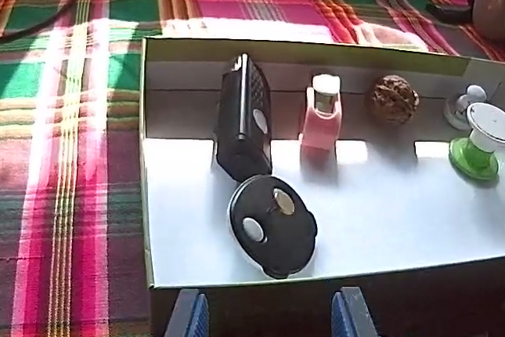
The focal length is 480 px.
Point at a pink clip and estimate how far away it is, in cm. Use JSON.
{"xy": [322, 118], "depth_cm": 23.7}
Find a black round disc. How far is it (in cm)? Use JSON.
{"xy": [271, 228], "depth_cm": 18.9}
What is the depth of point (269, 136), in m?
0.231
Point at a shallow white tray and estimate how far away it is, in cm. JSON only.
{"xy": [423, 271], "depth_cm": 16.8}
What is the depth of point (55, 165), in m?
0.217
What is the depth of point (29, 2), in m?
0.316
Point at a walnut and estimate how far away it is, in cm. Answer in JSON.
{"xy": [394, 99], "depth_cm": 25.8}
